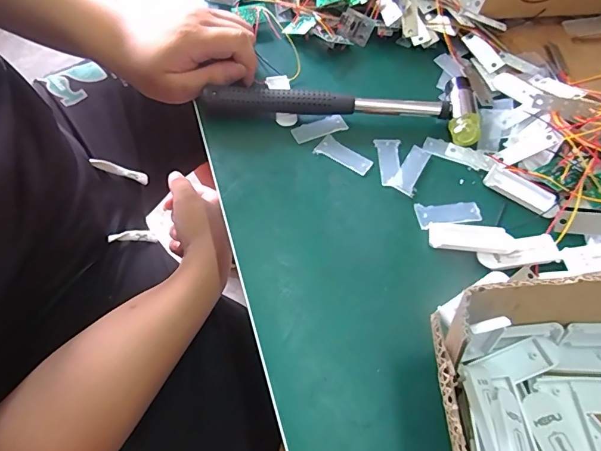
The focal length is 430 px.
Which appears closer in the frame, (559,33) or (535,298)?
(535,298)

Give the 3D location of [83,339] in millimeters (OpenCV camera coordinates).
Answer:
(-184, 97, 354)

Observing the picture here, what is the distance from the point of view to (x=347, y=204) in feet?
1.129

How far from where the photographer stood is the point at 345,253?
324mm

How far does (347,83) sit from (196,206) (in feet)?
0.631

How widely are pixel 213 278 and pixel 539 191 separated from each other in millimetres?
288

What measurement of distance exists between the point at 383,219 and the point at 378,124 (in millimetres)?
99

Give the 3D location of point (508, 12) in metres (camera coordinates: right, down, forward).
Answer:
(0.200, -0.206, 0.430)

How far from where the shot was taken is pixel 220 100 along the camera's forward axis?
1.225 ft

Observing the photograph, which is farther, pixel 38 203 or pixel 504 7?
pixel 504 7

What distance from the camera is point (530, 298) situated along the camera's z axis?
236mm

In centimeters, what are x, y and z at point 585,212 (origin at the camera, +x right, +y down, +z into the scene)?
(20.9, -1.0, 33.1)

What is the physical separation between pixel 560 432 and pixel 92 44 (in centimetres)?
46.2

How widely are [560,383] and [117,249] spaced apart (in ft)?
1.366

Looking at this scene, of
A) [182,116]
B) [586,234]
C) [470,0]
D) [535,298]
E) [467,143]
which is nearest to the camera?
[535,298]

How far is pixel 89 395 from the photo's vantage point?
0.329m

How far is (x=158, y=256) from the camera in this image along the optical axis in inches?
19.74

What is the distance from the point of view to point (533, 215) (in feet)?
1.124

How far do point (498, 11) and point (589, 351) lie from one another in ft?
1.061

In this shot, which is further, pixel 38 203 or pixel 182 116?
pixel 182 116

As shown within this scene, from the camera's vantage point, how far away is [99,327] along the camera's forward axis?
14.34 inches

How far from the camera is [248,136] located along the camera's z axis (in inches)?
14.83

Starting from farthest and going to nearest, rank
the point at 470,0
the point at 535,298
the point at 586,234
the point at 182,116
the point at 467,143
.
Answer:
the point at 182,116
the point at 470,0
the point at 467,143
the point at 586,234
the point at 535,298
